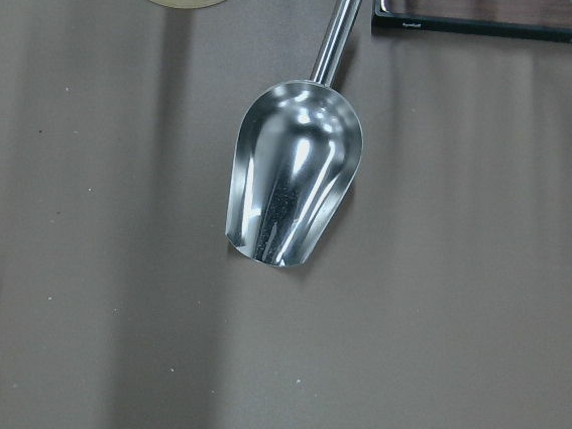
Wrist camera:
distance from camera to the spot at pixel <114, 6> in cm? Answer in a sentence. Measured from the camera, the spot at pixel <114, 6> is 40.9 centimetres away.
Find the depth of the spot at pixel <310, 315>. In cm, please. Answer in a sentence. In this image, the depth of the spot at pixel <310, 315> is roughly 38.5 centimetres.
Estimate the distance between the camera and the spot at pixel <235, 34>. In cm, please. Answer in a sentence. Seen from the camera, the spot at pixel <235, 34> lies at a depth of 40.8 centimetres.
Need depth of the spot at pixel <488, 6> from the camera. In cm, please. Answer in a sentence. The depth of the spot at pixel <488, 6> is 40.5 centimetres.
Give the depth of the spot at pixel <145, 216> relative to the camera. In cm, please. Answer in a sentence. The range from the camera to the spot at pixel <145, 216> is 39.1 centimetres.
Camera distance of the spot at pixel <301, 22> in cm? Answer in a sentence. The camera is separated from the spot at pixel <301, 22> by 41.0 centimetres.
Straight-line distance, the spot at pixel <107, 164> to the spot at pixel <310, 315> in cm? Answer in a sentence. The distance separating the spot at pixel <107, 164> and the spot at pixel <310, 315> is roughly 21.4 centimetres.
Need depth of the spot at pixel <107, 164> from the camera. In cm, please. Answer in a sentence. The camera depth at the spot at pixel <107, 164> is 39.5 centimetres.
